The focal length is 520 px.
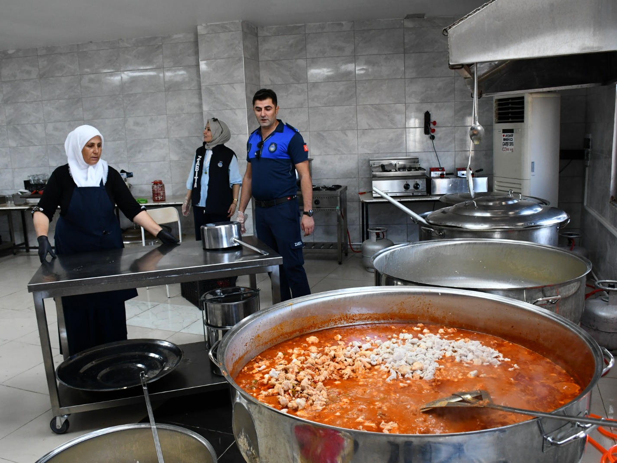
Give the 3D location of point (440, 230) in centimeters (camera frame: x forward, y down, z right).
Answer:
(295, 0, 75)

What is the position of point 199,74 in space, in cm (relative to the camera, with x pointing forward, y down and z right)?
(654, -197, -136)

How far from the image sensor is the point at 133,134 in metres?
6.86

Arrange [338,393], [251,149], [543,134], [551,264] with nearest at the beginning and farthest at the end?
1. [338,393]
2. [551,264]
3. [251,149]
4. [543,134]

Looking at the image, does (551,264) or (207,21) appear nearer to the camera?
(551,264)

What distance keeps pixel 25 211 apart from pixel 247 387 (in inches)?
264

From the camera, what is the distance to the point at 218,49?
6.03 metres

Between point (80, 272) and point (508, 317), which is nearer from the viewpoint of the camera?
point (508, 317)

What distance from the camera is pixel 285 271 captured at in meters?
3.86

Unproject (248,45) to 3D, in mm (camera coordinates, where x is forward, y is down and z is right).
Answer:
(6118, -2181, -708)

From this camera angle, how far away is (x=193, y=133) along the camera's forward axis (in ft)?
22.0

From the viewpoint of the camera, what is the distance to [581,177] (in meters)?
5.72

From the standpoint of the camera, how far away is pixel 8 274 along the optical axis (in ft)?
20.3

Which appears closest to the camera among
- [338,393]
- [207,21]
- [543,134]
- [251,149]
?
[338,393]

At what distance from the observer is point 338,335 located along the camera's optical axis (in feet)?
5.84

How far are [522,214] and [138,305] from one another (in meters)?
3.46

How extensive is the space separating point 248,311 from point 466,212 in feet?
4.48

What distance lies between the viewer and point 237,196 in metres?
4.67

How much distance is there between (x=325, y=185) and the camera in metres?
6.48

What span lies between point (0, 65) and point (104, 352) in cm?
596

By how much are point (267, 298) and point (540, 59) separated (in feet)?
11.1

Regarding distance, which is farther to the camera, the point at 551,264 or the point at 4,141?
the point at 4,141

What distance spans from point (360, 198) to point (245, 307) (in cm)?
363
